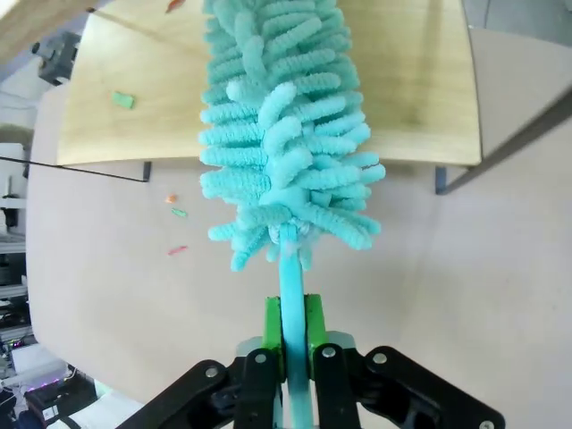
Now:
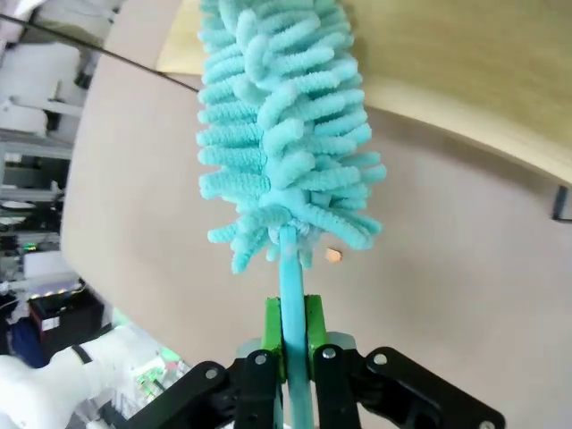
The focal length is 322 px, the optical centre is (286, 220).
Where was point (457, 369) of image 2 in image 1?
hidden
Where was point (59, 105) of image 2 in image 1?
[13, 200]
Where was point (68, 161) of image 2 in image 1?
hidden
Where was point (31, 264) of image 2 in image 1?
[19, 358]
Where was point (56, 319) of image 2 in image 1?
[55, 407]
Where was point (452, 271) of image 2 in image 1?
[350, 271]
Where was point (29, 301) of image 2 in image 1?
[25, 395]
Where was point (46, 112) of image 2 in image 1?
[2, 209]
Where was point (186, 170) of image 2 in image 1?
[114, 240]
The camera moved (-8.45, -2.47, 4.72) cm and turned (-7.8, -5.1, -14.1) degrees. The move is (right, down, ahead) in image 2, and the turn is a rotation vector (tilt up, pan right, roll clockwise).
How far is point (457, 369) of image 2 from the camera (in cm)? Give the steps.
Match in image 1: hidden, so can't triangulate
Estimated depth ≈ 30.7 cm
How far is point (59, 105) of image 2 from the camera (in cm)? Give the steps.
Match in image 1: (13, 200)
Lens distortion: too large to triangulate
Estimated depth ≈ 153.2 cm
